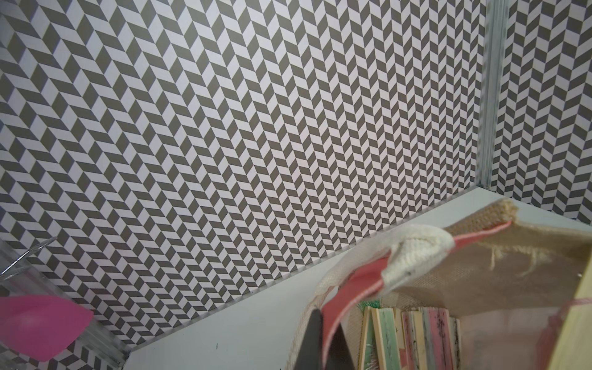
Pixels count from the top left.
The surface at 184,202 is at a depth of 467 millimeters.
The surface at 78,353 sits 466 millimeters from the camera.
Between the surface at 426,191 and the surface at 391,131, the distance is 234 millimeters.
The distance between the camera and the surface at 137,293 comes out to 507 millimeters.
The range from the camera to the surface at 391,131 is 550 millimeters.
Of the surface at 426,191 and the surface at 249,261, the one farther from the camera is the surface at 426,191.
